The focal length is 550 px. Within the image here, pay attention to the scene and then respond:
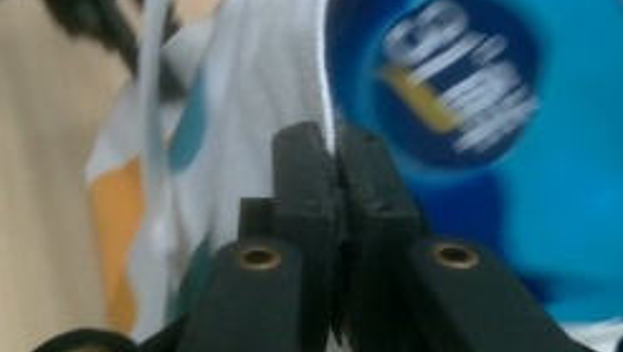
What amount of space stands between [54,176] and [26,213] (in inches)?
1.17

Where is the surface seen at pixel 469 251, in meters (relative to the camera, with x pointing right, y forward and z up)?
(0.020, 0.075, -0.010)

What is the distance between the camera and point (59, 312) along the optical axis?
0.31 metres

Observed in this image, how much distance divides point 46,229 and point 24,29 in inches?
6.49

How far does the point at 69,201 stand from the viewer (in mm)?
341

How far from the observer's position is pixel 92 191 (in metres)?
0.33

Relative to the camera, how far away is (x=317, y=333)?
0.272 feet

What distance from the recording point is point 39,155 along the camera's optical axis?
0.35 metres

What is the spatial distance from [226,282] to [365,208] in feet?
0.08

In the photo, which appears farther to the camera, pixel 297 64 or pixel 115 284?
pixel 115 284

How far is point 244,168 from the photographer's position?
0.449 feet

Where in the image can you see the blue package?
(517, 102)

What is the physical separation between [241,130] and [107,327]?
0.732 ft

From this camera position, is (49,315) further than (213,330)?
Yes

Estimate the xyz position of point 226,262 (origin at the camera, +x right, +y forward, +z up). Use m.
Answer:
(-0.011, 0.070, -0.011)

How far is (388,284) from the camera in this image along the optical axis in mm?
80

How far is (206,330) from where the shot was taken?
59 mm

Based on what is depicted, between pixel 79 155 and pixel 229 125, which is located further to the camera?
pixel 79 155
